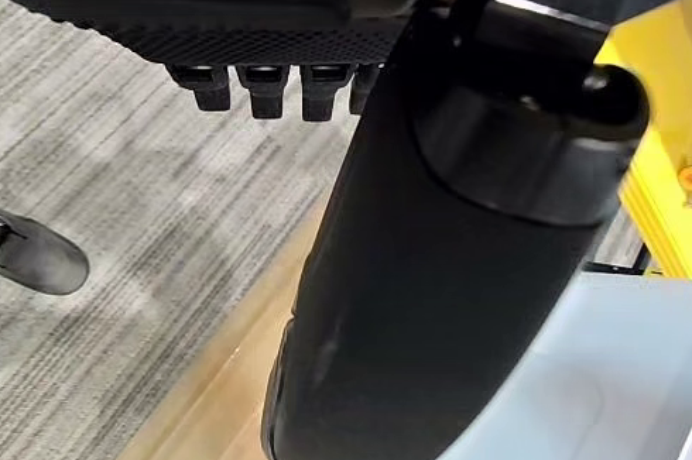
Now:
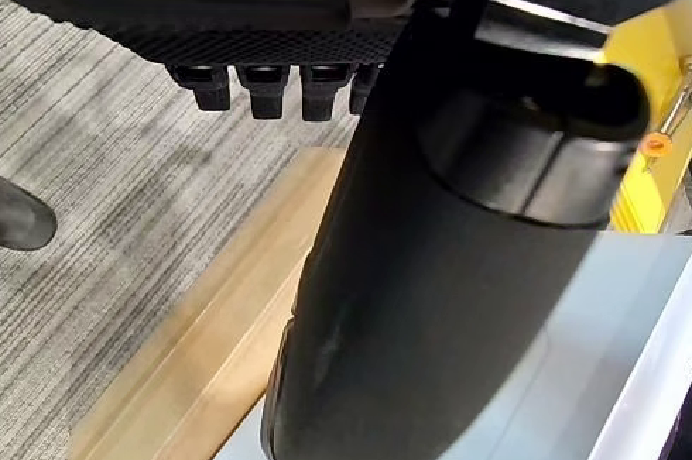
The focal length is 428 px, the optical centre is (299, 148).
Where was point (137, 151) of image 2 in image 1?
[168, 194]
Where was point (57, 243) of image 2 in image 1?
[89, 287]
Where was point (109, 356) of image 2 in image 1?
[136, 402]
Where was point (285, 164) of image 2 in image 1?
[311, 205]
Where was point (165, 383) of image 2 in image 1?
[193, 433]
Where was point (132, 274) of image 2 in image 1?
[160, 317]
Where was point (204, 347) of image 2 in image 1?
[231, 396]
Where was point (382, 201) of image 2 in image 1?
on the gripper
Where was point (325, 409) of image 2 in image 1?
on the gripper
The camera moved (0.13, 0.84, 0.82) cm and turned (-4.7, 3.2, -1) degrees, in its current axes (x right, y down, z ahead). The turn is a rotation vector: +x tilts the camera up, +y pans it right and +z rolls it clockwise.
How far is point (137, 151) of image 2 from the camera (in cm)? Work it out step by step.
Same point in image 1: (168, 194)
Lens distortion: small
Without the rotation = (168, 194) rotated by (4.7, -3.2, 1) degrees = (142, 157)
Disparity in y = 157 - 151 = 6 px, too small to triangulate
Estimated depth ~ 59.3 cm
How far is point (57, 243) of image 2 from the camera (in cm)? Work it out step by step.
Same point in image 1: (89, 287)
Lens distortion: small
Without the rotation = (89, 287) rotated by (4.7, -3.2, 1) degrees = (62, 249)
Disparity in y = 249 - 243 = 6 px, too small to triangulate
Estimated depth ~ 54.7 cm
